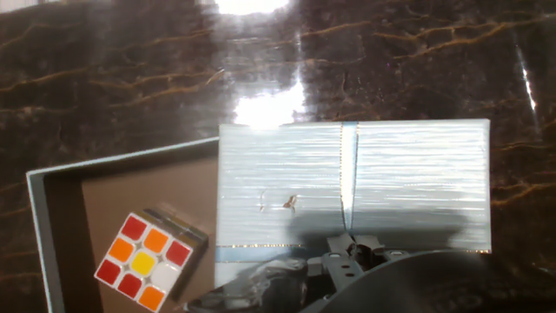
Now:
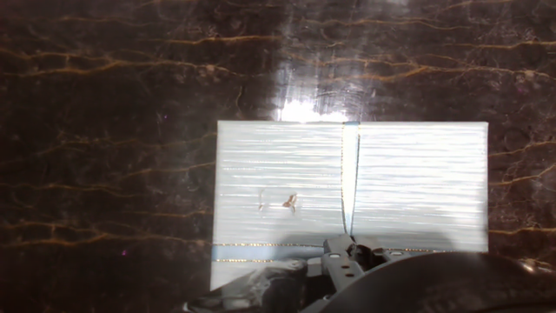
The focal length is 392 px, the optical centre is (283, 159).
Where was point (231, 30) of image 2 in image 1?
[39, 71]
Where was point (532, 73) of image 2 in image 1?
[313, 60]
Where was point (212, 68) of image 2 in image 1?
[28, 110]
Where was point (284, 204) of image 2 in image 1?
moved
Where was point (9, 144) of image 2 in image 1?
out of view
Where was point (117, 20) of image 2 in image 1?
out of view
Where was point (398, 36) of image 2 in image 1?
[193, 49]
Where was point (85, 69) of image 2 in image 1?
out of view
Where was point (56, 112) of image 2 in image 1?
out of view
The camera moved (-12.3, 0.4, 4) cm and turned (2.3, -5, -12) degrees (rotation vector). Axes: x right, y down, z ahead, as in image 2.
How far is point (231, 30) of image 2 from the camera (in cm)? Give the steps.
Match in image 1: (39, 71)
Lens distortion: small
Corrected for the turn = (39, 71) rotated by (-2.3, 5, 12) degrees = (106, 48)
Shift in x = 106 − 231 = -125 px
Pixels from centre = 106 − 283 = -177 px
Depth = (focal length × move right − pixels from centre × move ahead) ÷ shift = (392 × (-12.3) − (-177) × 4) ÷ (-125) = (-4821.6 − (-708)) ÷ (-125) = -4113.6 ÷ (-125) = 32.9 cm
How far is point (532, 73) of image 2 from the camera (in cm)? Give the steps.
Match in image 1: (313, 60)
Lens distortion: small
Corrected for the turn = (313, 60) rotated by (-2.3, 5, 12) degrees = (366, 87)
Shift in x = 366 − 532 = -166 px
Pixels from centre = 366 − 283 = 83 px
Depth = (focal length × move right − pixels from centre × move ahead) ÷ shift = (392 × (-12.3) − 83 × 4) ÷ (-166) = (-4821.6 − 332) ÷ (-166) = -5153.6 ÷ (-166) = 31.0 cm
